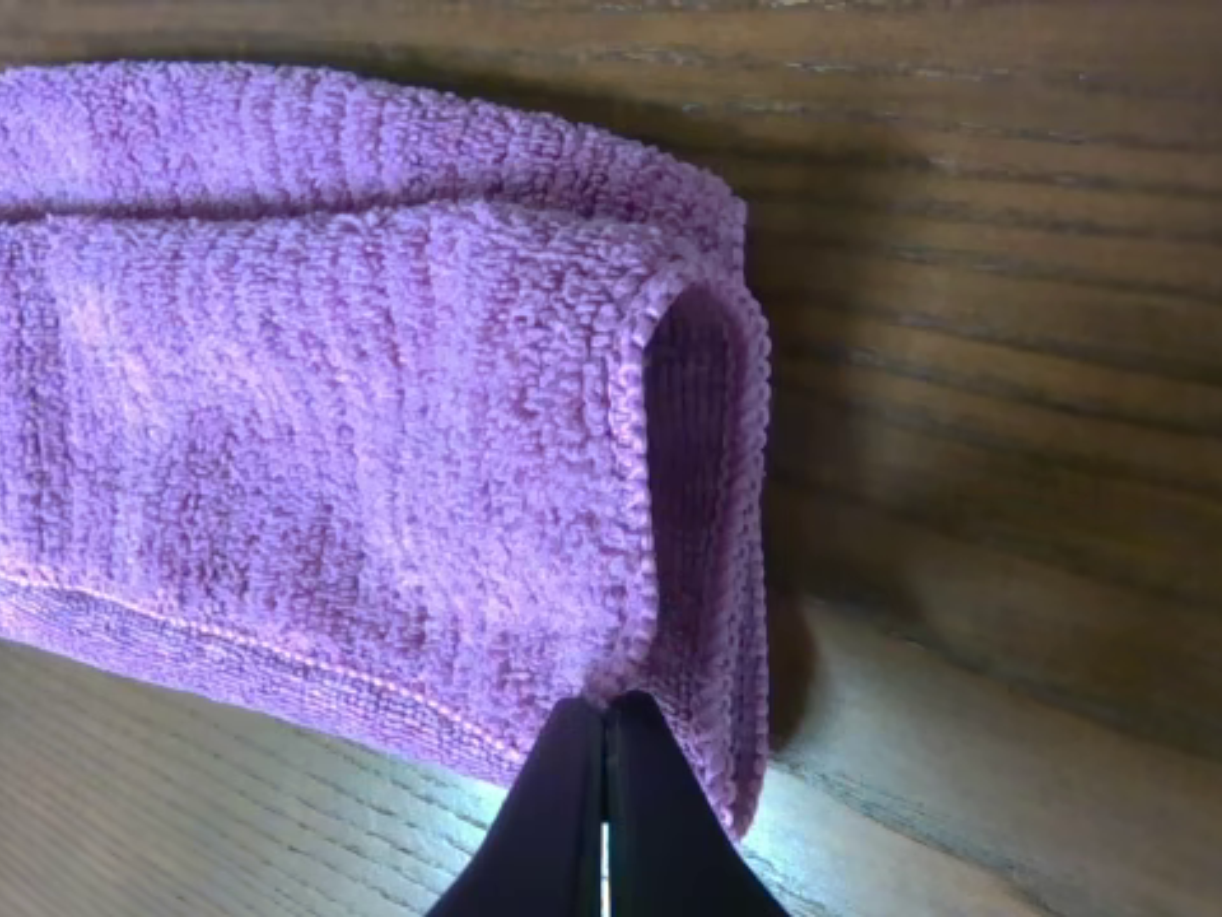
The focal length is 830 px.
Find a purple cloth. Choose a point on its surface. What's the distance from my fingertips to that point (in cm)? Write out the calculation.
Where the fingertips would meet: pixel (591, 758), depth ≈ 9.5 cm
Purple cloth: pixel (276, 342), depth ≈ 12.3 cm
Forward = object depth - fingertip depth = 12.3 - 9.5 = 2.8 cm
Right of the fingertips ≈ -4.7 cm
Down from the fingertips ≈ -5.2 cm
Total distance = √(forward² + right² + down²) = √(2.8² + (-4.7)² + (-5.2)²) = 7.5 cm
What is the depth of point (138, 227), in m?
0.14
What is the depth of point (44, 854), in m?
0.20
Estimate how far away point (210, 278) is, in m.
0.13
